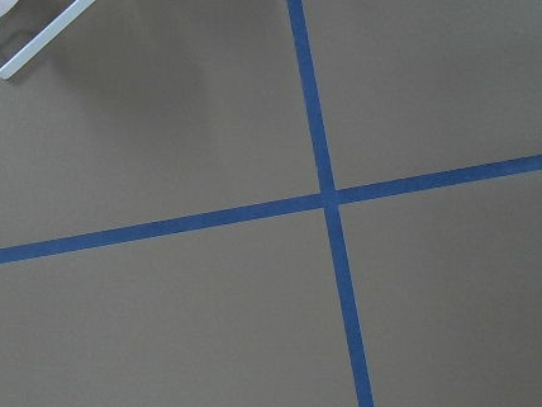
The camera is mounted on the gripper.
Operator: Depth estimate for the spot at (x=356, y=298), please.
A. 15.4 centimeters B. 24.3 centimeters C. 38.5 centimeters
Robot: C.
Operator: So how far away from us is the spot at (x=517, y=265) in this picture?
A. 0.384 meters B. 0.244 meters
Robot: A.
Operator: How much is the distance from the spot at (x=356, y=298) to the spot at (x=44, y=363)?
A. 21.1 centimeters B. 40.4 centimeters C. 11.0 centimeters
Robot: A.
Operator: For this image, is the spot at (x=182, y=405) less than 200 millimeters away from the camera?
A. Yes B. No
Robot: B.
